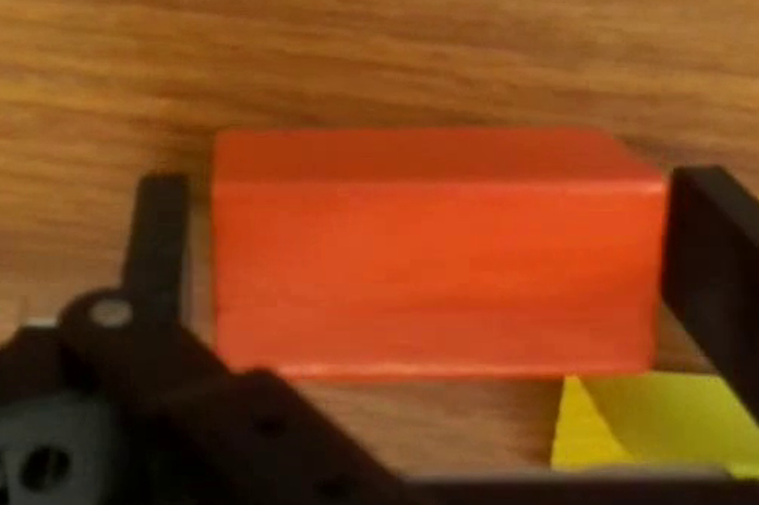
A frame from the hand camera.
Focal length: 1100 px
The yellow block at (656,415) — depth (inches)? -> 6 inches.
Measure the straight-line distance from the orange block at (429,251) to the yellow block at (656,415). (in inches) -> 2 inches.
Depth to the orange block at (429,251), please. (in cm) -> 14 centimetres.
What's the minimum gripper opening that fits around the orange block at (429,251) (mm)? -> 35 millimetres.
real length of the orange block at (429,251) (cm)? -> 6 centimetres.
